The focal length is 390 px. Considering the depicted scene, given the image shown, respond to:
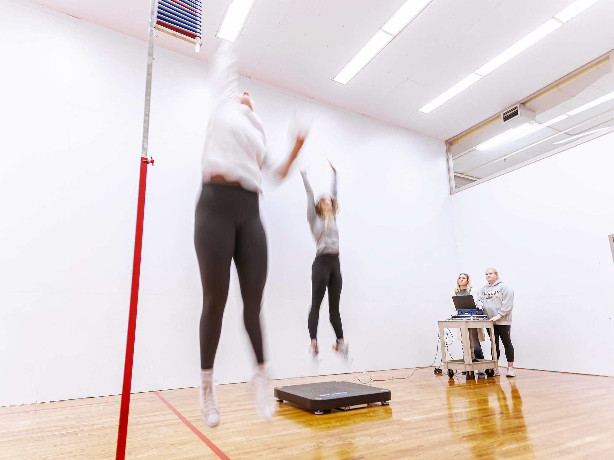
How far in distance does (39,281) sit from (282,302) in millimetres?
2745

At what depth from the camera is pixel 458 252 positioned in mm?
7245

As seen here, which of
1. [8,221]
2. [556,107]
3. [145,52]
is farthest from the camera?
[556,107]

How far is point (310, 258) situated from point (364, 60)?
292 cm

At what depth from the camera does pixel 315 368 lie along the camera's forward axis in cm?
364

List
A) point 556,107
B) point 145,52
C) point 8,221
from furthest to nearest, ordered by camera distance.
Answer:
point 556,107, point 145,52, point 8,221

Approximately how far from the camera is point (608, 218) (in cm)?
511

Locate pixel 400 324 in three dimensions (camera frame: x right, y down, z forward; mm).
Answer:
(1510, 1520, 6222)

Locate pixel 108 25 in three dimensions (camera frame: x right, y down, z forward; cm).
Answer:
(-247, -256, 495)

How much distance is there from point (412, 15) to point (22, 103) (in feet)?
15.1

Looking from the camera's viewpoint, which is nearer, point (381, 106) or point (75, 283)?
point (75, 283)

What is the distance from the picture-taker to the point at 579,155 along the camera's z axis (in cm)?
552

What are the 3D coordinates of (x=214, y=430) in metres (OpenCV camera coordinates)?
(-0.61, 1.34, 2.62)

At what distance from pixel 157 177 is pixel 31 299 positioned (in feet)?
6.09

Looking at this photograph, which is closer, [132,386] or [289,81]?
[132,386]

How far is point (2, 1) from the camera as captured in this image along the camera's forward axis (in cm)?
450

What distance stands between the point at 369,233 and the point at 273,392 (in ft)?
10.4

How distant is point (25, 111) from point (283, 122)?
318 cm

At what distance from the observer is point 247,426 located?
270 cm

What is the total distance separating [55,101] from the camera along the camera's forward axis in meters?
4.56

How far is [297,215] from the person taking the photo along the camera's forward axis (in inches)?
224

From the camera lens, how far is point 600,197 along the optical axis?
5.22 metres

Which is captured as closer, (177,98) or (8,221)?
(8,221)
